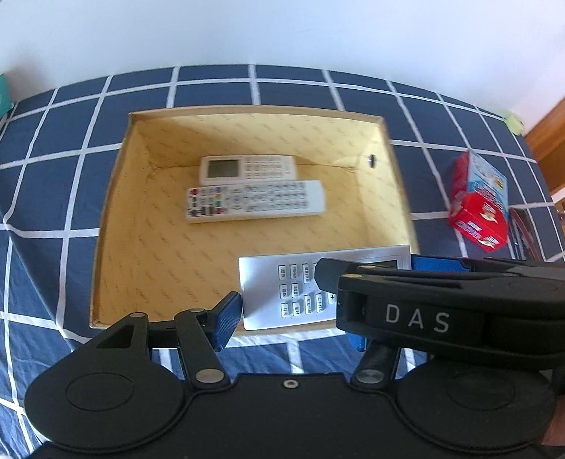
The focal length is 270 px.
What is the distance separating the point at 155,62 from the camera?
41.0cm

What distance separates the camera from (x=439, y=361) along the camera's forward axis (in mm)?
59

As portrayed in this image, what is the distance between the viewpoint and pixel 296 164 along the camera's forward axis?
0.39 m

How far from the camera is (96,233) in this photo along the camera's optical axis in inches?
12.32

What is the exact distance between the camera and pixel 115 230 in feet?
0.80

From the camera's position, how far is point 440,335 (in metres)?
0.06

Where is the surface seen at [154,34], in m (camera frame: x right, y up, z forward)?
(-0.228, 0.346, 0.351)

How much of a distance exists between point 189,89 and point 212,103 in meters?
0.07

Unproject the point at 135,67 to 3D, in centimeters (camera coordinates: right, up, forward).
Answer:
(-29.2, 32.0, 40.9)

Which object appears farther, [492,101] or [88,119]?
[492,101]

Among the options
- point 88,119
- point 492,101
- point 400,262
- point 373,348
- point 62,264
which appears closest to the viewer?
point 373,348

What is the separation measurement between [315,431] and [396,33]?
62.4cm

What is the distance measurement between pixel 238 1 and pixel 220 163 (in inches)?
11.65

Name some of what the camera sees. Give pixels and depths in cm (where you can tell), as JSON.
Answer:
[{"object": "small screen", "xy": [390, 264]}, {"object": "dark flat packet", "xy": [520, 231], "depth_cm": 39.7}, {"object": "open cardboard box", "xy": [114, 194], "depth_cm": 23.7}]

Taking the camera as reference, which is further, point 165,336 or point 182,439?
point 165,336

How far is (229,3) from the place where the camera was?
33.5cm

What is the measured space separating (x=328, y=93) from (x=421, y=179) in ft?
0.78

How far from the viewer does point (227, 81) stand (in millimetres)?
457
